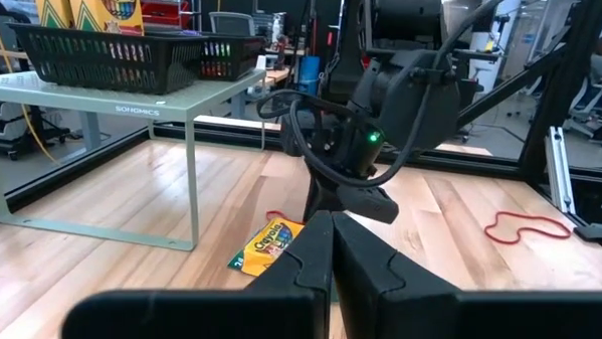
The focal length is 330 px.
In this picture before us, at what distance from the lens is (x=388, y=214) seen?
11.88 inches

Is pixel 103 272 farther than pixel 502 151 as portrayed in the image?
No

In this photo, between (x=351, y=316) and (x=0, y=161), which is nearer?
(x=351, y=316)

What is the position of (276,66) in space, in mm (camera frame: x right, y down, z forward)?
(-176, -751, 2390)

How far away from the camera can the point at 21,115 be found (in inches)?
88.97

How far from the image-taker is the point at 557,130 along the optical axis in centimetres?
54.4

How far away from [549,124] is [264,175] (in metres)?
0.491

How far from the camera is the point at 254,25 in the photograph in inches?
106.95

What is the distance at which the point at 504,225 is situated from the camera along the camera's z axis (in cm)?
44.4

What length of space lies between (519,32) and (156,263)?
494.9 cm

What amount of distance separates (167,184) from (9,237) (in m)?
0.183

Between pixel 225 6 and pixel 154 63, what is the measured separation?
3690 millimetres

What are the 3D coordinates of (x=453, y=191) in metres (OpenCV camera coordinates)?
(0.252, 0.037, 0.534)

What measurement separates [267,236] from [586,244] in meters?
0.412

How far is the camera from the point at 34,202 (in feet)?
1.315

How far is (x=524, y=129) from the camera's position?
356.0 cm

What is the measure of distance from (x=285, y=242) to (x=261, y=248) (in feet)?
0.090

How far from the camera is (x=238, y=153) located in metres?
0.607

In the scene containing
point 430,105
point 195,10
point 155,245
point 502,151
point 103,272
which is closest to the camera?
point 430,105

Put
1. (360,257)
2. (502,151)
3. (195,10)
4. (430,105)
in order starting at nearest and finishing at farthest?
(360,257) → (430,105) → (502,151) → (195,10)

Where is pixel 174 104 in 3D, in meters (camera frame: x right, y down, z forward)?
(-0.115, -0.059, 0.296)

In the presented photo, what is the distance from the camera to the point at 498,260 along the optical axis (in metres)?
0.370
